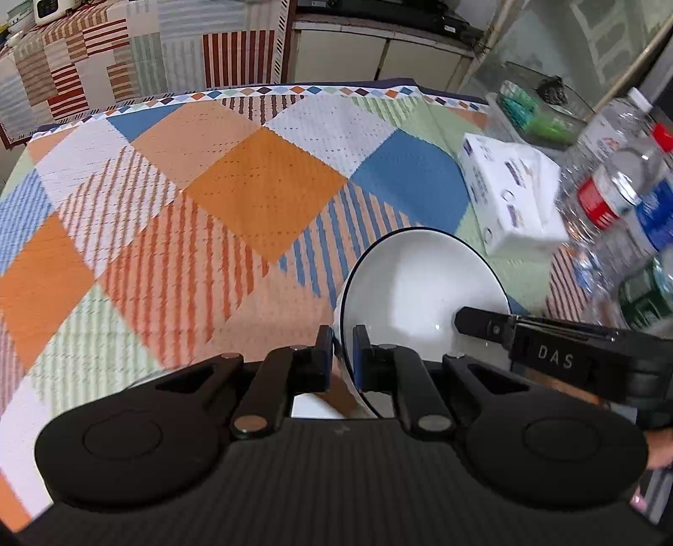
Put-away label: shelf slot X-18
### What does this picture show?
A black gripper is at a white dish with a dark rim above a table covered in a colourful diamond-patterned cloth, with bottles and a tissue pack nearby.

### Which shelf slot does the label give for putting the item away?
Shelf slot X-18

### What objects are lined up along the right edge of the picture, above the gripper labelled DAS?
They are plastic bottles.

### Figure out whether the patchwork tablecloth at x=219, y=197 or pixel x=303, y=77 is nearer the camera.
patchwork tablecloth at x=219, y=197

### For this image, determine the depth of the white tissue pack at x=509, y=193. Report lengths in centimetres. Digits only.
27.2

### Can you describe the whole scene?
A table is covered with a cloth of orange, blue, green, white and striped diamonds, and a black gripper reaches in from the bottom toward a white dish with a dark rim. A white tissue pack, several plastic bottles and a clear container sit toward the right side. Behind the table are pale cabinets and another surface with a patchwork cover.

